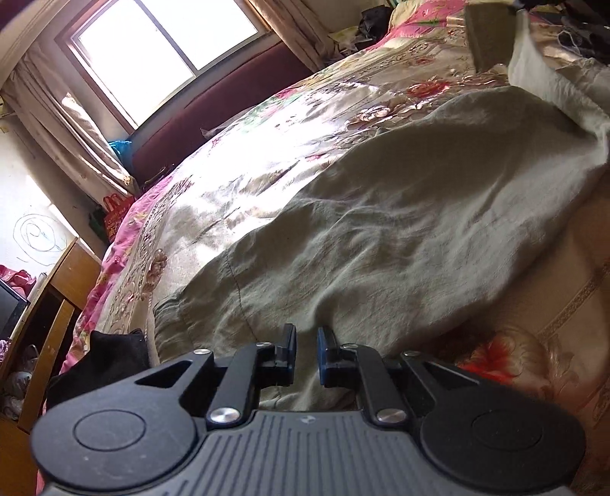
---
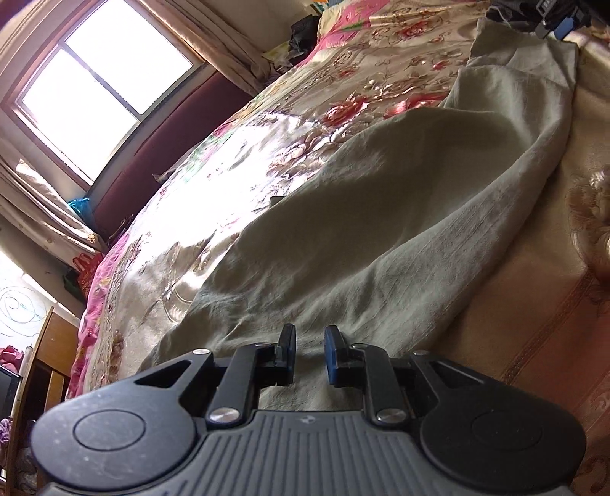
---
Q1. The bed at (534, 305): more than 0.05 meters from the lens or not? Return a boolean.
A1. true

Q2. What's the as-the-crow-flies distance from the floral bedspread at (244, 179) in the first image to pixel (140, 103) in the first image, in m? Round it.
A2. 2.28

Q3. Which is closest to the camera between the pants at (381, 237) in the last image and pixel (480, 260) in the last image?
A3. pixel (480, 260) in the last image

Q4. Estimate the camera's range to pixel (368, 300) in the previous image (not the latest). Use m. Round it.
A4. 0.16

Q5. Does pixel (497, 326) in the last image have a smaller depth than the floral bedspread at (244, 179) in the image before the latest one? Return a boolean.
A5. true

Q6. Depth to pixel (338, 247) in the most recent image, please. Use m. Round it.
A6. 0.20

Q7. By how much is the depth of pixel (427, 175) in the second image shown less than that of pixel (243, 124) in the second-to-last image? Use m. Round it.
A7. 0.82

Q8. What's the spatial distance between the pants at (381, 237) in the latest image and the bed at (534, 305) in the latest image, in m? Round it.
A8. 0.11

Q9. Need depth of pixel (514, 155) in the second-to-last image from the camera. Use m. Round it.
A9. 0.17

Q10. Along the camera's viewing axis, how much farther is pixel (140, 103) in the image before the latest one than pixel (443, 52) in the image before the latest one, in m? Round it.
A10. 1.29

